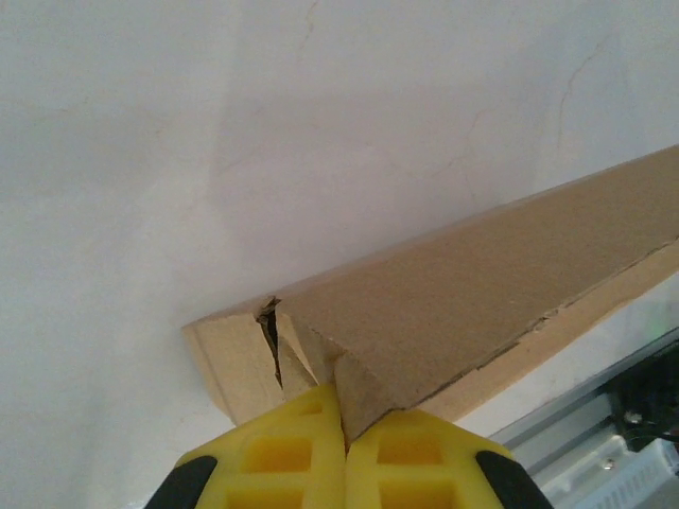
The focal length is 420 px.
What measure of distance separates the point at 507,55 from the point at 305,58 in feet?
0.697

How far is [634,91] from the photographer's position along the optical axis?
477mm

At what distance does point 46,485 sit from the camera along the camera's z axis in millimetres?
219

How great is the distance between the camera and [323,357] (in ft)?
0.318

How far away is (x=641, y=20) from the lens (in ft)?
1.639

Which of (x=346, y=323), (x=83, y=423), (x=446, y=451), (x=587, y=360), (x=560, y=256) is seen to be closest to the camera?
(x=446, y=451)

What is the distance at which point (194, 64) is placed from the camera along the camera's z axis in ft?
0.910

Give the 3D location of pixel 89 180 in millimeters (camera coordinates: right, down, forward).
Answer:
(-148, -43, 244)

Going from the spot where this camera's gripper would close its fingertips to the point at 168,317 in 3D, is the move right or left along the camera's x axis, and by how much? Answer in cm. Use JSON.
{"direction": "left", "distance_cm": 10.6}

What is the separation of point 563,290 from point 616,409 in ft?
1.262

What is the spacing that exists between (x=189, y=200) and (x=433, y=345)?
0.219 metres

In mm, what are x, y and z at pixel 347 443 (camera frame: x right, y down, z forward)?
(1, 30, 67)

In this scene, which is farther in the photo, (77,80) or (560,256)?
(77,80)

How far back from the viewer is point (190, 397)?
252 millimetres

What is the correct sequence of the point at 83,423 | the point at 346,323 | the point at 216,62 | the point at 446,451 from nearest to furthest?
the point at 446,451 < the point at 346,323 < the point at 83,423 < the point at 216,62

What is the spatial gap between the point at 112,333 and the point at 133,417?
0.163ft

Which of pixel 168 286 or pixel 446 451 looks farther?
pixel 168 286

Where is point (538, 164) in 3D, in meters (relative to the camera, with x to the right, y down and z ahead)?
(0.190, -0.085, 0.398)

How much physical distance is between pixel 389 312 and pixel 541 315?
0.034 metres

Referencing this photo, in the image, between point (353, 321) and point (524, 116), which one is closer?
point (353, 321)

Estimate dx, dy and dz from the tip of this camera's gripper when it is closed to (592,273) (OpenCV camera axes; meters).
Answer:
(0.066, -0.030, 0.018)

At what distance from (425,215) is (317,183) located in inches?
3.72

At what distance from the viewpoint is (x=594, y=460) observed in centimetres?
37.9

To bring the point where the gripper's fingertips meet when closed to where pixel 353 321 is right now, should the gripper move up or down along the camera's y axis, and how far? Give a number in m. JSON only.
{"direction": "up", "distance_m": 0.019}

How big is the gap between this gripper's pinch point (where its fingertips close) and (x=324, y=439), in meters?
0.026

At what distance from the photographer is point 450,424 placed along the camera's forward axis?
0.072 metres

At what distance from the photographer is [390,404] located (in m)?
0.073
